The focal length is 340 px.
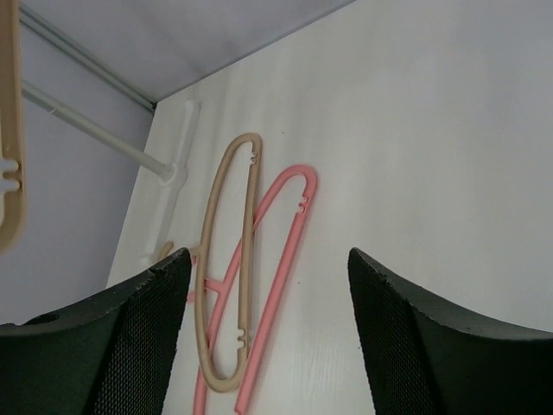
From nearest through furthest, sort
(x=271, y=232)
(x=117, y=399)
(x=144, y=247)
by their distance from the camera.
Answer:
1. (x=117, y=399)
2. (x=271, y=232)
3. (x=144, y=247)

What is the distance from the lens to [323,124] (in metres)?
0.52

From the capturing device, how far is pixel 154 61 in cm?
81.1

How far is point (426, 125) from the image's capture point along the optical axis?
42.2 centimetres

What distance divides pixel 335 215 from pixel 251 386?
0.785ft

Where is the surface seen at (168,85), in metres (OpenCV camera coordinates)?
(-0.281, -0.327, 0.880)

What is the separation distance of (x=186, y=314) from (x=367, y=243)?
0.31m

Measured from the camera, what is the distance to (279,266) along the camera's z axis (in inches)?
18.00

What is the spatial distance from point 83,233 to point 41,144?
0.688 ft

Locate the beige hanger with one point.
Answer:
(207, 259)

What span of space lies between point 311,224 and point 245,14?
0.47 m

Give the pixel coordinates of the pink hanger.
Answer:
(289, 242)

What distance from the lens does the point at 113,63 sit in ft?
2.72

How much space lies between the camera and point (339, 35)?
1.910 ft

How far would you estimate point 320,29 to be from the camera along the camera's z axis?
619 millimetres

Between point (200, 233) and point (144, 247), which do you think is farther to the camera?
point (144, 247)

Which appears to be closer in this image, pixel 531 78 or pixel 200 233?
pixel 531 78

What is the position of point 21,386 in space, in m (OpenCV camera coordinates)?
(-0.042, 0.029, 0.055)

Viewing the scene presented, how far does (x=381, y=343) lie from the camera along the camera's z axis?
105mm
